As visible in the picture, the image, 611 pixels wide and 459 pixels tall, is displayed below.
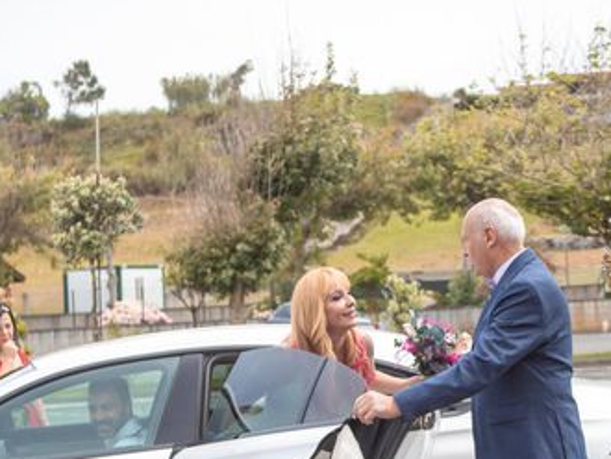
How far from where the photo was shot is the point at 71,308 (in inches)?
1701

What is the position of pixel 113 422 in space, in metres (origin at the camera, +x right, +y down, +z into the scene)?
(-0.85, 0.86, 5.23)

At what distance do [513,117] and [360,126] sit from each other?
11.1 metres

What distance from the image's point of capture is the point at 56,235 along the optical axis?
2893cm

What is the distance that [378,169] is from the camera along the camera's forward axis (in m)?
43.2

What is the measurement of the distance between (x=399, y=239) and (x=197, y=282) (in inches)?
1248

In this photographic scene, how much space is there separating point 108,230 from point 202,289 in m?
3.10

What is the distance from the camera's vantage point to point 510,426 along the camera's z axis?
4.37 meters

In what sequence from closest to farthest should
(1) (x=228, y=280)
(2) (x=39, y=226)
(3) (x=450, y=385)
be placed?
(3) (x=450, y=385) < (1) (x=228, y=280) < (2) (x=39, y=226)

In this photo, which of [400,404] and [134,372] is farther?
[134,372]

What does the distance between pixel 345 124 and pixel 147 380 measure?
96.9 feet

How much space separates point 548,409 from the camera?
4348mm

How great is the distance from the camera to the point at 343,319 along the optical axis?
510 centimetres

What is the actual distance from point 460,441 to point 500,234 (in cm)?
125

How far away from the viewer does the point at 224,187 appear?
30817mm

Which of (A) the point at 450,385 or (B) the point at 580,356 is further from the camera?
(B) the point at 580,356

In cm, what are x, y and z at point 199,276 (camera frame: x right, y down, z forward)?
(-274, 122, 3038)

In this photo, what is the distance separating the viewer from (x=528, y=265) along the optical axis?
446cm

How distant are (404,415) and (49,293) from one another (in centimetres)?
4682

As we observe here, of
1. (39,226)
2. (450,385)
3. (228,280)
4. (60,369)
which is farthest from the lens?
(39,226)

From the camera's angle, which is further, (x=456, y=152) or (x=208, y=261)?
(x=456, y=152)

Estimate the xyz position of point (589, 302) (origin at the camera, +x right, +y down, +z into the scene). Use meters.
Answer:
(9.02, 2.31, 36.62)

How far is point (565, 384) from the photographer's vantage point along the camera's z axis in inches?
174
